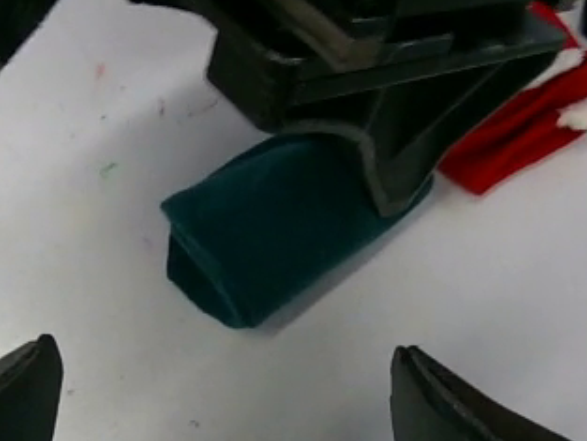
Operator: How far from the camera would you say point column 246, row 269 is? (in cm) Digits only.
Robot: 22.4
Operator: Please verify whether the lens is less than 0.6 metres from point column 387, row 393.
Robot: Yep
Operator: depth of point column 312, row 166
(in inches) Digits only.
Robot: 9.5
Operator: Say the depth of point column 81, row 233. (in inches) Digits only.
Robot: 10.0
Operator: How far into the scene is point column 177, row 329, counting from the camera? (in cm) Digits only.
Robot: 25.1
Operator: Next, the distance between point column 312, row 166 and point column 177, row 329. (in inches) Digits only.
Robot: 2.9
